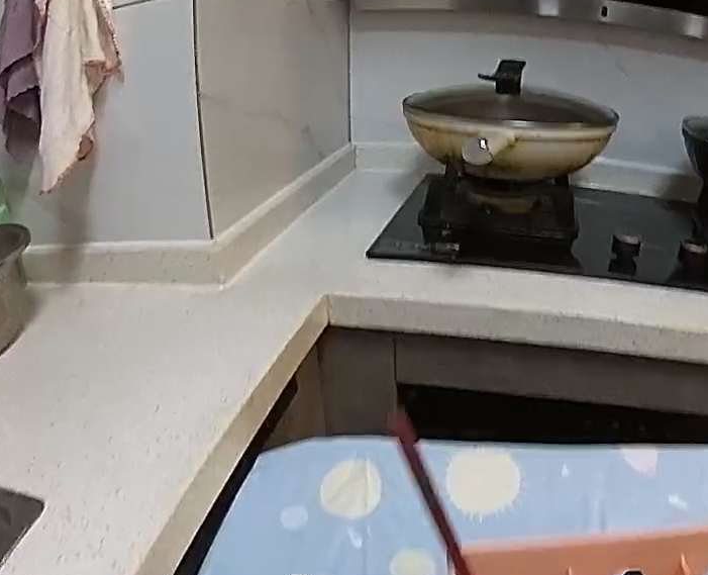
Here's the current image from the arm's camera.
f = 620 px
Q: Distance of the spot at pixel [669, 347] from the lens?
A: 62.2 centimeters.
Q: Where along the depth axis is the spot at pixel [684, 5], counting from the camera?
A: 89.1 centimeters.
Q: Give the depth of the spot at pixel [61, 438] relative to the camera.
A: 49.3 centimeters.
